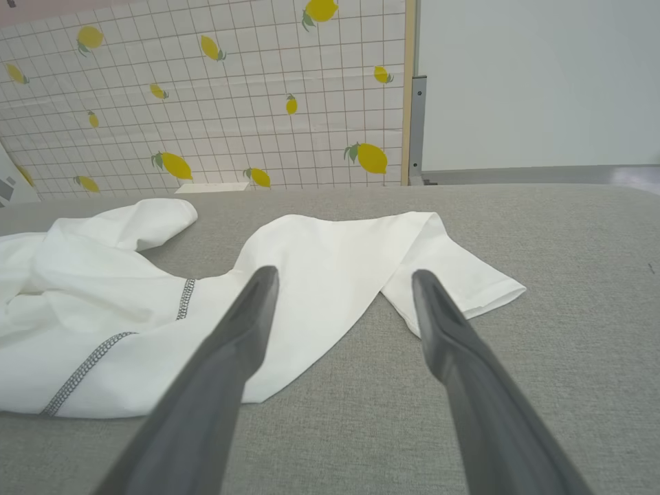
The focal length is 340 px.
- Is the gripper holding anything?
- No, the gripper's jaws are open and empty.
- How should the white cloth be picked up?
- Pinch a raised fold gently.
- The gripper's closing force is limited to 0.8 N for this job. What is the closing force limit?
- 0.8 N
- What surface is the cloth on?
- A flat grey surface.
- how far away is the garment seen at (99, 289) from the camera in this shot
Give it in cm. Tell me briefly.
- Roughly 28.0 centimeters from the viewpoint.
